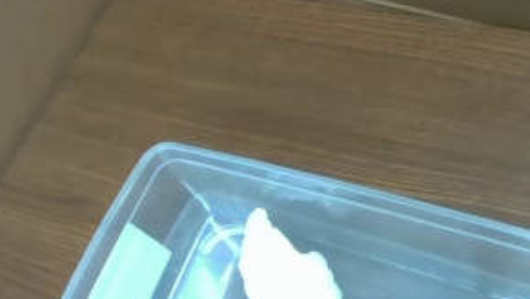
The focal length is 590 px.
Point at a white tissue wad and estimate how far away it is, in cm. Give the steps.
Position in the image: (290, 285)
Endpoints: (246, 292), (340, 298)
Apparent size = sqrt((340 - 246)^2 + (298 - 292)^2) = 94 px
True size: about 6.4 cm
Depth = focal length * true size / apparent size = 590 * 6.4 / 94 = 40.2 cm
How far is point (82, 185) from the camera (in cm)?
54.6
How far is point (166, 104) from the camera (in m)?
0.57
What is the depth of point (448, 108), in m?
0.49
